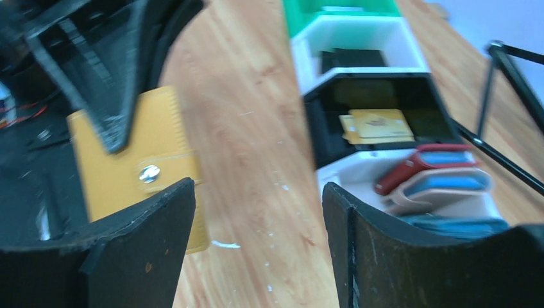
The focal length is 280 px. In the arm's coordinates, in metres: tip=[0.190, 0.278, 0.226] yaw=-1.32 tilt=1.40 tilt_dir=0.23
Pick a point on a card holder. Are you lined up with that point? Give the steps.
Card holder: pixel (108, 173)
Where the gripper would land, going straight down: (247, 254)
Error right in the image: about -0.091 m
Error up in the image: about 0.015 m
Image right, in the arm's axes = (cos(yaw), sin(yaw)) = (cos(-1.32), sin(-1.32)) = (0.248, -0.969)
Image up, in the arm's axes = (-sin(yaw), cos(yaw)) = (0.969, 0.248)
Move = error right * image right + error up * image up = -0.091 * (0.248, -0.969) + 0.015 * (0.969, 0.248) = (-0.008, 0.092) m
Goal = tip + move = (0.190, 0.278) + (-0.008, 0.092) = (0.182, 0.370) m
Distance to move = sqrt((-0.008)^2 + 0.092^2) = 0.092 m
Lined up (within 0.02 m)? 0.092 >= 0.02, so no
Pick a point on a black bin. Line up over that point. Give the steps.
Black bin: pixel (319, 138)
Where the gripper would land, going straight down: (247, 254)
Error right in the image: about 0.090 m
Error up in the image: about 0.143 m
Image right, in the arm's axes = (cos(yaw), sin(yaw)) = (cos(-1.32), sin(-1.32)) = (0.248, -0.969)
Image up, in the arm's axes = (-sin(yaw), cos(yaw)) = (0.969, 0.248)
Move = error right * image right + error up * image up = 0.090 * (0.248, -0.969) + 0.143 * (0.969, 0.248) = (0.161, -0.052) m
Goal = tip + move = (0.190, 0.278) + (0.161, -0.052) = (0.351, 0.226) m
Distance to move = sqrt(0.161^2 + (-0.052)^2) = 0.169 m
Lined up before the move (within 0.02 m)? 0.169 >= 0.02, so no
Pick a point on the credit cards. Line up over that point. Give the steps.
Credit cards: pixel (375, 126)
Where the gripper would land, going straight down: (247, 254)
Error right in the image: about 0.188 m
Error up in the image: about 0.184 m
Image right, in the arm's axes = (cos(yaw), sin(yaw)) = (cos(-1.32), sin(-1.32)) = (0.248, -0.969)
Image up, in the arm's axes = (-sin(yaw), cos(yaw)) = (0.969, 0.248)
Move = error right * image right + error up * image up = 0.188 * (0.248, -0.969) + 0.184 * (0.969, 0.248) = (0.225, -0.137) m
Goal = tip + move = (0.190, 0.278) + (0.225, -0.137) = (0.415, 0.141) m
Distance to move = sqrt(0.225^2 + (-0.137)^2) = 0.263 m
Lined up before the move (within 0.02 m)? 0.263 >= 0.02, so no
